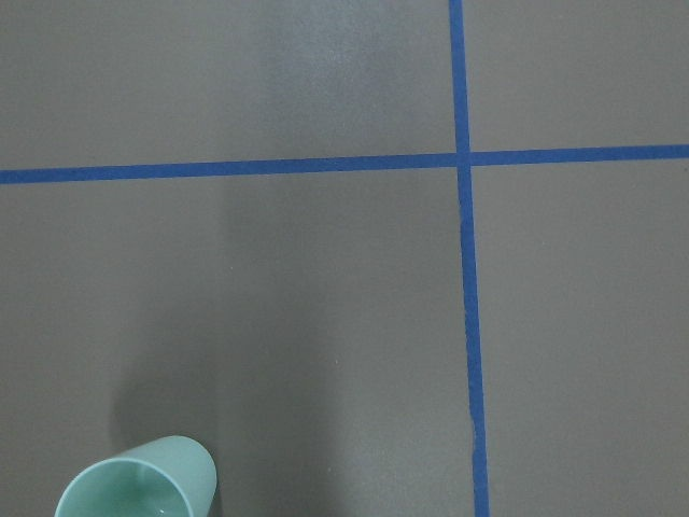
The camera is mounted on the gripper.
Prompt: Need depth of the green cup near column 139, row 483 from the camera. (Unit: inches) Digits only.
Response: 13.5

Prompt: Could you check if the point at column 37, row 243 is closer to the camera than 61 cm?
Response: Yes

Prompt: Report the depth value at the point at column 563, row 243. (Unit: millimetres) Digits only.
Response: 359

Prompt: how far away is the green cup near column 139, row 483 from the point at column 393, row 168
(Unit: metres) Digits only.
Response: 0.285

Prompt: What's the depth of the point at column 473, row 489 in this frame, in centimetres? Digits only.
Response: 34.7

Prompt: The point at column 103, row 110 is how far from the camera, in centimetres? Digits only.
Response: 36.8

